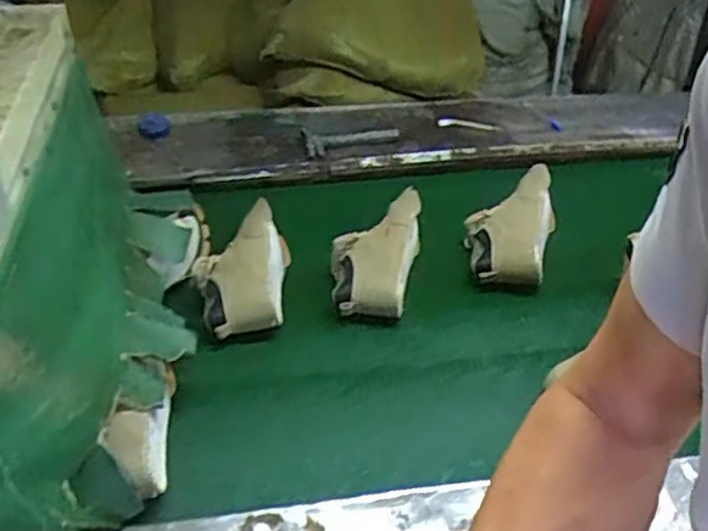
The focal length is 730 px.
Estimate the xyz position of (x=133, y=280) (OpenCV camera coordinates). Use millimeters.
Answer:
(-335, 23, 1108)

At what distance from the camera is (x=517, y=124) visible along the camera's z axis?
1.549 metres

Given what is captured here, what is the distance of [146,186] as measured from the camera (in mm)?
1343

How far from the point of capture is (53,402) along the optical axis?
2.722 feet

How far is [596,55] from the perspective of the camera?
2385 mm

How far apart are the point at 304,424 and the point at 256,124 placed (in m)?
0.733

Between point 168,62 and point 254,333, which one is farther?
point 168,62

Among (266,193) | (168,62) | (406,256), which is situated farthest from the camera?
(168,62)

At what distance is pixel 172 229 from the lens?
1.239 m

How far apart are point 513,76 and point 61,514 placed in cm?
202.1

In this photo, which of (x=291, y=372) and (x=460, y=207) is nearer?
(x=291, y=372)

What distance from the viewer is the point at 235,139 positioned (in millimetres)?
1501

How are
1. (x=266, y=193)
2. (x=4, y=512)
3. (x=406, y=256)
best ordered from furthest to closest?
1. (x=266, y=193)
2. (x=406, y=256)
3. (x=4, y=512)

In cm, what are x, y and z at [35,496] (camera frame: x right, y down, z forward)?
(-33.0, 24.0, 75.6)

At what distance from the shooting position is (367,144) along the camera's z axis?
146.8 cm

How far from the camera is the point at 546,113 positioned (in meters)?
1.563

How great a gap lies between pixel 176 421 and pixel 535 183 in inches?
29.70

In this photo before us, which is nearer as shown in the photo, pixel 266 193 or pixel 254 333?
pixel 254 333

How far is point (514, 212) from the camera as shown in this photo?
1.290 m

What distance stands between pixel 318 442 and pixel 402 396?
0.153 m

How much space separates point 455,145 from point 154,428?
839mm

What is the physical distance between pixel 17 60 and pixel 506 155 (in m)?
0.897

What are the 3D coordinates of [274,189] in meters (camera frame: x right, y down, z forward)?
(-0.152, -0.146, 1.396)
